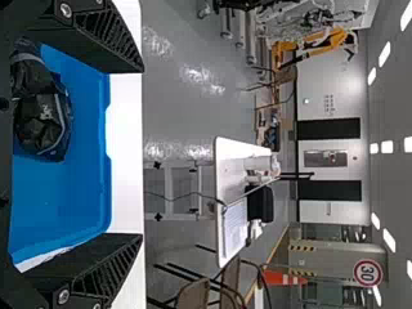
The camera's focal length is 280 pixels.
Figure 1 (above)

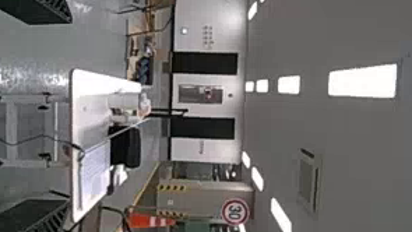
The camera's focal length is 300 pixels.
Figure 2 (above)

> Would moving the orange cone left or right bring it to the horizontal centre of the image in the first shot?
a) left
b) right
a
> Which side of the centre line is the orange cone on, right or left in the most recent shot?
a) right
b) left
b
